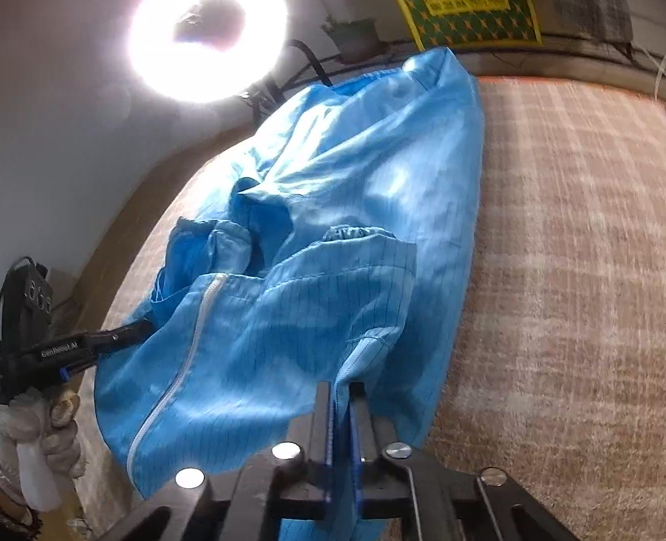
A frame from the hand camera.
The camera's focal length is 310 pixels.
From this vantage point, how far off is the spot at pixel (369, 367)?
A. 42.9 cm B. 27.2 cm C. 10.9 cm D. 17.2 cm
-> C. 10.9 cm
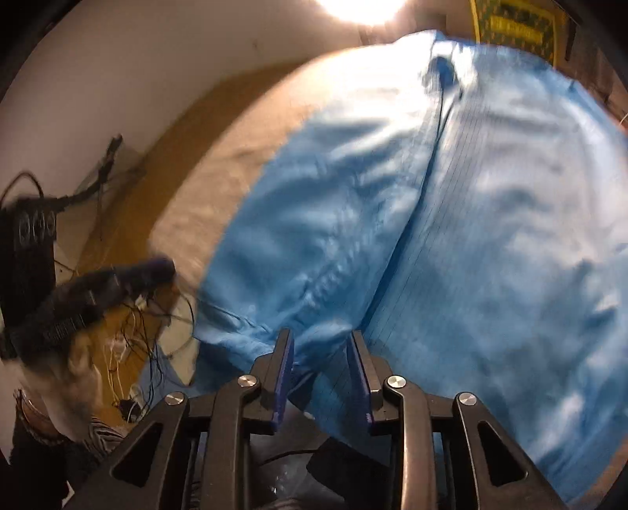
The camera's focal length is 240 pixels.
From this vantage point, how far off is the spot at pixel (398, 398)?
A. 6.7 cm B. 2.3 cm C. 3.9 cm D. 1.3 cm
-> A. 6.7 cm
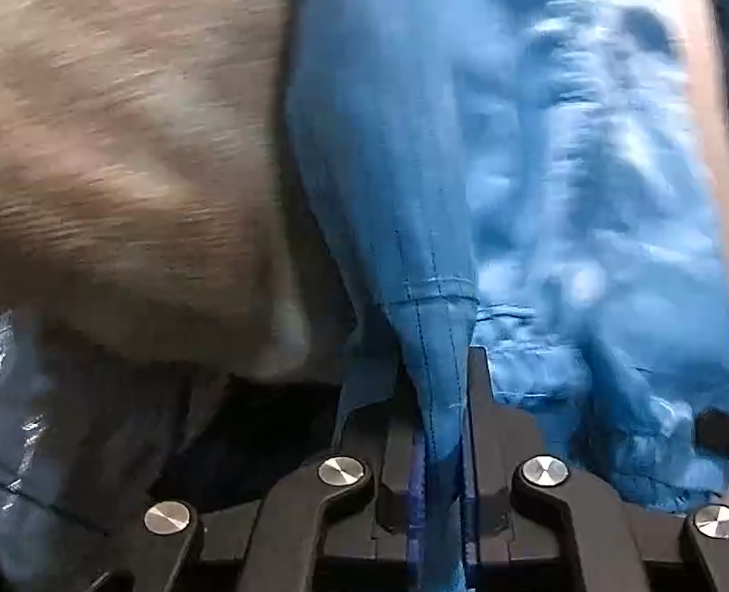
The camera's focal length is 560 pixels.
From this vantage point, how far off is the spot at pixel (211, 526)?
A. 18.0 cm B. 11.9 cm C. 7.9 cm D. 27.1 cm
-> C. 7.9 cm
